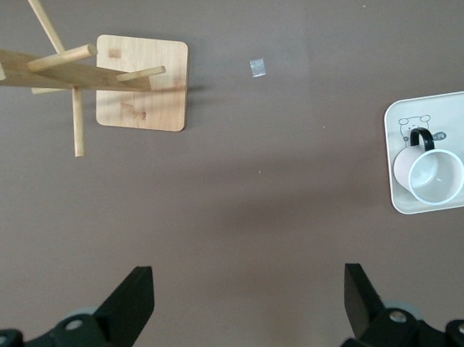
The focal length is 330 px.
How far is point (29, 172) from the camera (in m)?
0.614
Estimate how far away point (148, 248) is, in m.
0.638
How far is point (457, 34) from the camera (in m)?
0.578
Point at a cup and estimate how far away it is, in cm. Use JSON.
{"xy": [431, 173], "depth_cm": 61.7}
